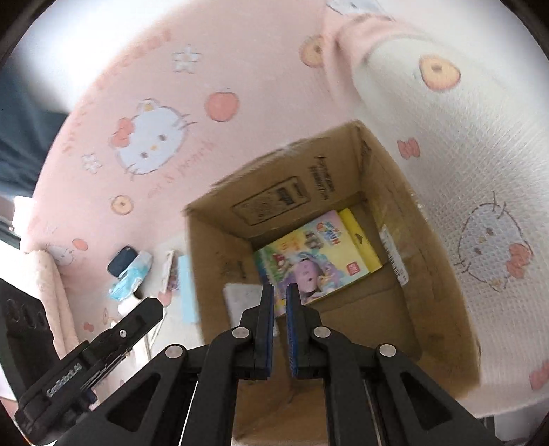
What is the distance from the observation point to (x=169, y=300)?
476mm

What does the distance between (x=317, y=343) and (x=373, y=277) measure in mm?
279

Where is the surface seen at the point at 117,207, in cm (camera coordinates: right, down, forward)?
(-41.6, -4.6, 46.2)

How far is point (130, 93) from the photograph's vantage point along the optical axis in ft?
0.941

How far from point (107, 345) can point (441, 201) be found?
38.4 centimetres

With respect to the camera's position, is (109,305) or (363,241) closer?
(363,241)

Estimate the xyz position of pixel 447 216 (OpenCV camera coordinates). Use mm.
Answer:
(239, -12, 228)

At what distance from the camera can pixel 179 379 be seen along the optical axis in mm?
54

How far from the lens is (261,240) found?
37.6 centimetres

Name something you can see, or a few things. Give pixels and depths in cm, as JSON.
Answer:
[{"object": "open cardboard box", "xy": [434, 294], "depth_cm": 15.4}, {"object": "pink-white slim box", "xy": [169, 266], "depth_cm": 47.7}, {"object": "dark case", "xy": [121, 259], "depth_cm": 54.4}, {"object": "colourful yellow toy package", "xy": [318, 256], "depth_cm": 34.5}, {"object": "blue tissue pack", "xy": [130, 280], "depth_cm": 46.0}]

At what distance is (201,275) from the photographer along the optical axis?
0.236 meters

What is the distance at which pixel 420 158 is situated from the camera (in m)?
0.253

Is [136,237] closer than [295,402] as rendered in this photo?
No

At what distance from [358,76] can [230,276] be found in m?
0.358

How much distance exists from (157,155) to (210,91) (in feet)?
0.583

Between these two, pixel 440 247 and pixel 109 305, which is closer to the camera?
pixel 440 247

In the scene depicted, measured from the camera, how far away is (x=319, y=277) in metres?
0.329

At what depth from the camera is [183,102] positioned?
34.5cm
